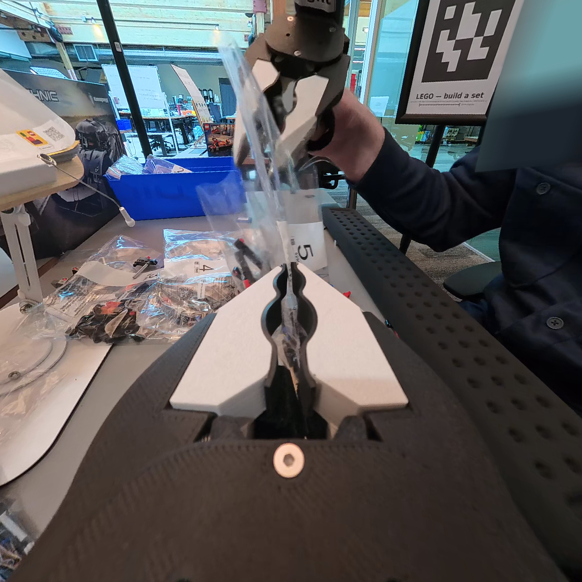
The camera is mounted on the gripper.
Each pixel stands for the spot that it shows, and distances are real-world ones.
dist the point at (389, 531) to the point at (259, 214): 16.3 centimetres
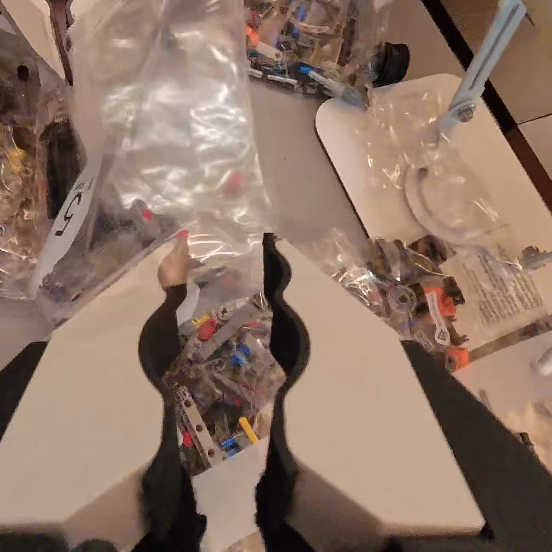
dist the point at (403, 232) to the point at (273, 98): 14.9 centimetres
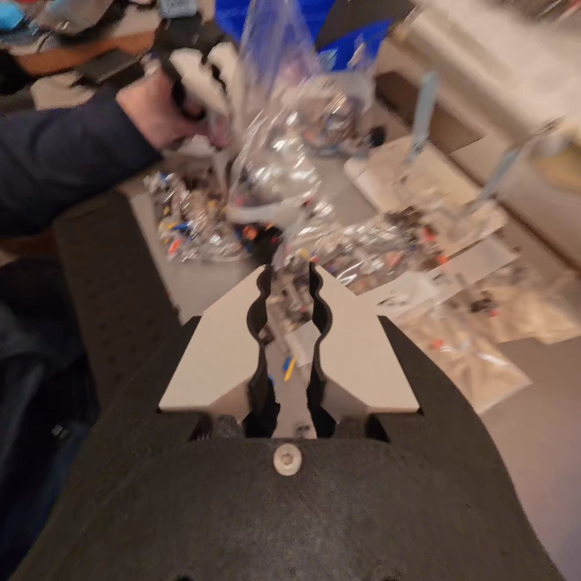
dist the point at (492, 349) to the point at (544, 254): 19.6 centimetres
